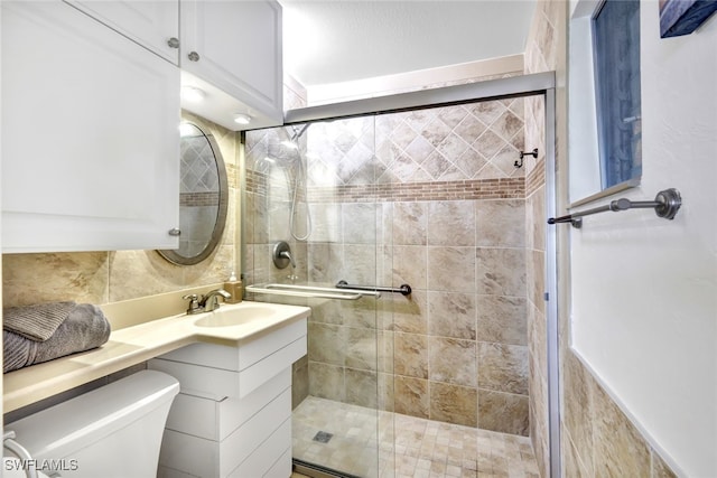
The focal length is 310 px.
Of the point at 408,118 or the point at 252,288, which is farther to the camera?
the point at 408,118

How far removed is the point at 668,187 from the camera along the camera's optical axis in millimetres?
562

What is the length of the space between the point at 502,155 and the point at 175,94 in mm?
1856

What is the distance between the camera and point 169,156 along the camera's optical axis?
114 centimetres

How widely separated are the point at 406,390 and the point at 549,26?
7.47 feet

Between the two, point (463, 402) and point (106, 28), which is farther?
point (463, 402)

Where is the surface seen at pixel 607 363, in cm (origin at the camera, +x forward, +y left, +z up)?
(80, -64, -32)

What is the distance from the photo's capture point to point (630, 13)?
29.3 inches

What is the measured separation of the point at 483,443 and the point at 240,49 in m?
2.59

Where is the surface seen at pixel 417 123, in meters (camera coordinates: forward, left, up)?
(2.24, -0.42, 0.83)

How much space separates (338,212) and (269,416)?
1.05 meters

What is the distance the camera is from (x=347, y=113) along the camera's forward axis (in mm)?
1630

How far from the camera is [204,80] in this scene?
1.25 metres

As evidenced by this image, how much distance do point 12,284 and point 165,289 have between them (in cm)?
53

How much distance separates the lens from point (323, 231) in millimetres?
1681

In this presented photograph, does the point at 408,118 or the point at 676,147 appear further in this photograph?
the point at 408,118

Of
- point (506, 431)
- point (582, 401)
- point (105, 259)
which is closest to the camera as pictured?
point (582, 401)

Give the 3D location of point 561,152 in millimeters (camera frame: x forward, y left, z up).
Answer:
(1190, -777, 330)

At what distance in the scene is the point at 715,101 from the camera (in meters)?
0.45

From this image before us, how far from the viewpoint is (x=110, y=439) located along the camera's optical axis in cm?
92

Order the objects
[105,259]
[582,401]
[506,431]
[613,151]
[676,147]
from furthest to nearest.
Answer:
[506,431], [105,259], [582,401], [613,151], [676,147]

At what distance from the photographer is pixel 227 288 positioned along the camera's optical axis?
5.80 feet

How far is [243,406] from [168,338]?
0.44 m
